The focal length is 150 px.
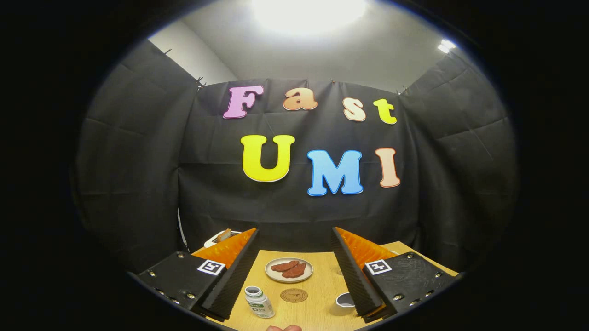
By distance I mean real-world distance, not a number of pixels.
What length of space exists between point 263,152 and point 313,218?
509 millimetres

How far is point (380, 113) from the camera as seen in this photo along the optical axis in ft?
3.17

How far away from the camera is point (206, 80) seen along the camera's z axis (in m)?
1.19

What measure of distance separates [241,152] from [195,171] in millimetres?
338

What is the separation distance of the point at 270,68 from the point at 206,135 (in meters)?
1.83

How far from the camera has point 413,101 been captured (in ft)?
2.65

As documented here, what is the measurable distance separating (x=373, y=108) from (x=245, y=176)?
108.0cm

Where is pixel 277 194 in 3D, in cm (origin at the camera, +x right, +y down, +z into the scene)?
(-11.5, 14.4, 80.4)

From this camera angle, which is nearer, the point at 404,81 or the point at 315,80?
the point at 315,80

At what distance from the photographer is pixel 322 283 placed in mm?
402

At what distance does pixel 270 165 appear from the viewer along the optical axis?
32.76 inches

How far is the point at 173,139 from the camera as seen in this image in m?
0.74

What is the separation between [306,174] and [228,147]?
50.5 cm

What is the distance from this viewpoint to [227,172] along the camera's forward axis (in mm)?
804

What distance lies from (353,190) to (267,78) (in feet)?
3.90

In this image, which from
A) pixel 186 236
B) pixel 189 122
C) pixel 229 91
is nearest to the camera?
pixel 186 236

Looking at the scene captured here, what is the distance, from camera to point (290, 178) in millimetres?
825

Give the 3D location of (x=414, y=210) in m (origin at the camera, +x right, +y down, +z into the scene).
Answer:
(0.807, 0.310, 0.788)

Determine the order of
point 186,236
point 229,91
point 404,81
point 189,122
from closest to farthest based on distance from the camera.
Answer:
point 186,236 → point 189,122 → point 229,91 → point 404,81

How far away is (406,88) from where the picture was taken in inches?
34.32

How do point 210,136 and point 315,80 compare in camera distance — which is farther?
point 315,80

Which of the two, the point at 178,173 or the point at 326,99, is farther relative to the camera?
the point at 326,99

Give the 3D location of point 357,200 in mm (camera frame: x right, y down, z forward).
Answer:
(344, 191, 813)
